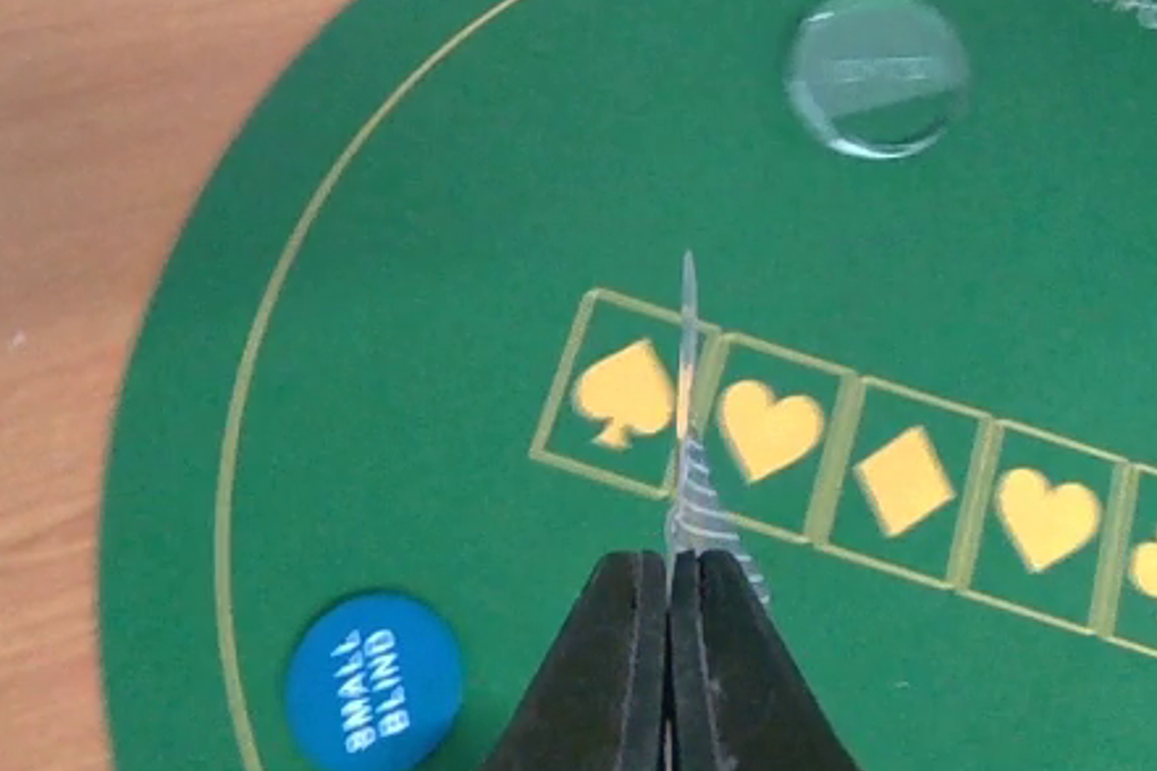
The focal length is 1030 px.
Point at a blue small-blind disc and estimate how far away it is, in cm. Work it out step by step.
Pixel: (373, 696)
Endpoints: (287, 687), (463, 687)
Apparent size = 463 - 287 = 176 px
Physical size: about 4.9 cm
Distance from the camera = focal length * physical size / apparent size = 1030 * 4.9 / 176 = 28.7 cm
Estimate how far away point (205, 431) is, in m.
0.31
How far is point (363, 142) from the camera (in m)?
0.34
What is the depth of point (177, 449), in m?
0.31
